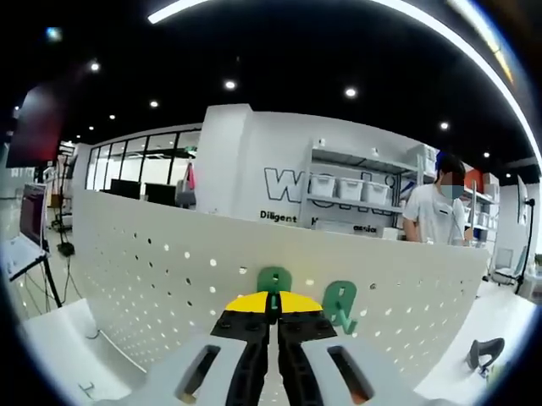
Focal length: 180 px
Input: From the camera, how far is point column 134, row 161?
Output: Its depth is about 350.3 cm.
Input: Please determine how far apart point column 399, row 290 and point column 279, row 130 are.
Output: Around 276.9 cm.
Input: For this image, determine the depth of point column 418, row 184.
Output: About 168.2 cm from the camera.
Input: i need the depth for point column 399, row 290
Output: I'd estimate 11.2 cm.
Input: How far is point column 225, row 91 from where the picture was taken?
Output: The depth is 255.4 cm.
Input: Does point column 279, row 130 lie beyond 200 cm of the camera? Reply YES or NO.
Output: YES
